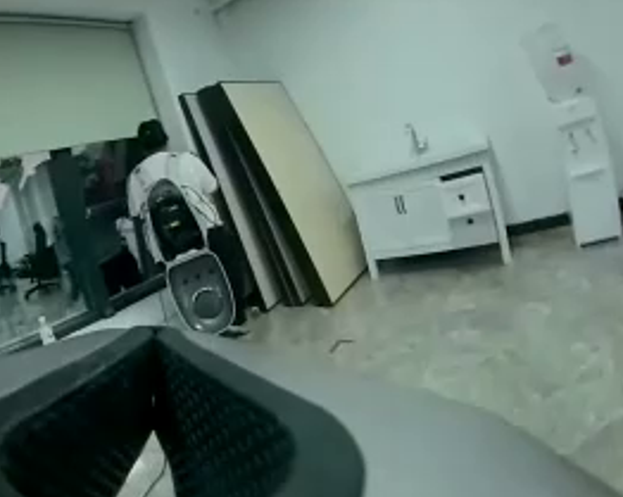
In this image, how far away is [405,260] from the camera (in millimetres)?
3252

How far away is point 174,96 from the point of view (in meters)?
2.558

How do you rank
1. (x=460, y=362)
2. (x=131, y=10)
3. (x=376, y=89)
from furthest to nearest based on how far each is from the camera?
(x=376, y=89)
(x=131, y=10)
(x=460, y=362)

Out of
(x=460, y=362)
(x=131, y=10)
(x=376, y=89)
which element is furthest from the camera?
(x=376, y=89)

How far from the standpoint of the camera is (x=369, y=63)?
2.906 m

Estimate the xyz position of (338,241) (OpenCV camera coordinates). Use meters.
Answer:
(0.220, -0.056, 3.079)

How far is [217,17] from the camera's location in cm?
319.5

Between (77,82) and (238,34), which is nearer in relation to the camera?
(77,82)

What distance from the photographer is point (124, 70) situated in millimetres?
2372

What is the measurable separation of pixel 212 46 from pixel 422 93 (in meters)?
1.971

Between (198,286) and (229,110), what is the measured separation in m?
1.406

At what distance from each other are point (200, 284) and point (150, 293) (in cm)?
87.7

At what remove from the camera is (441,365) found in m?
1.839

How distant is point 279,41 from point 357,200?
1.693 m

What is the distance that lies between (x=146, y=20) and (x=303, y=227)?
7.016 ft

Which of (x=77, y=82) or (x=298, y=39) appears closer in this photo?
(x=77, y=82)

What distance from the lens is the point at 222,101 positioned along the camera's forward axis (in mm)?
2570

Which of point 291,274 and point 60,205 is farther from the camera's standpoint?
point 291,274

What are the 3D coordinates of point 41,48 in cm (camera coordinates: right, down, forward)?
(-178.7, -134.7, 172.2)

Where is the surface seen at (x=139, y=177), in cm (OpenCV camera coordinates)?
(-102.0, -40.8, 197.5)

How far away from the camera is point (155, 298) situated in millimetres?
2555

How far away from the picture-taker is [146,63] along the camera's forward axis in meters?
2.500

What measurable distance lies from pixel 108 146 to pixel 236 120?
1.008 metres
